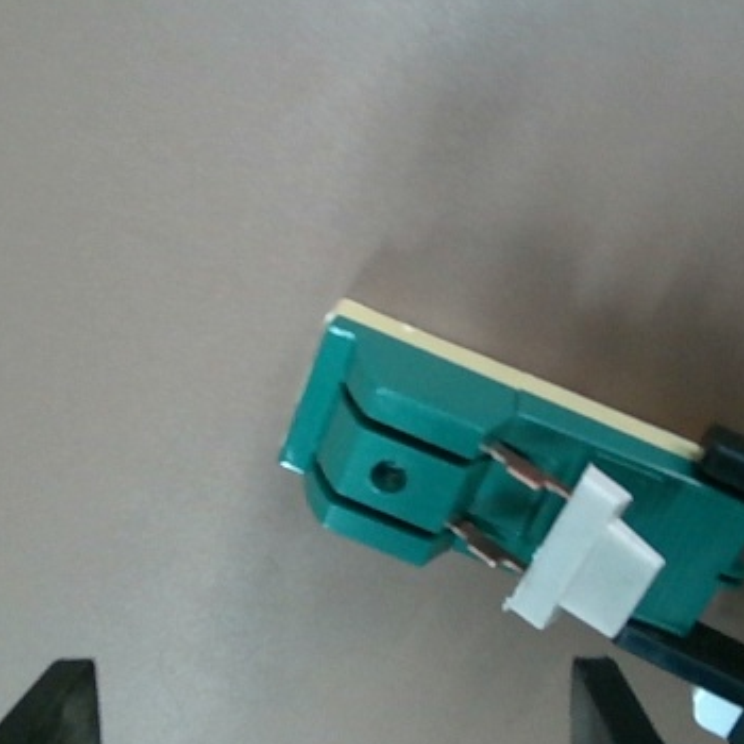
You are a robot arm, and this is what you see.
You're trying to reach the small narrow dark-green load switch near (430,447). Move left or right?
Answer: right
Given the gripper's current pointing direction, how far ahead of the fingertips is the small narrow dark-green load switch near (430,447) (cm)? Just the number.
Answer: 3.0
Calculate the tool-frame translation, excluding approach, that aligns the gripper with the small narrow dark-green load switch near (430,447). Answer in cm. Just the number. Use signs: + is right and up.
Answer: 2.1, 4.2
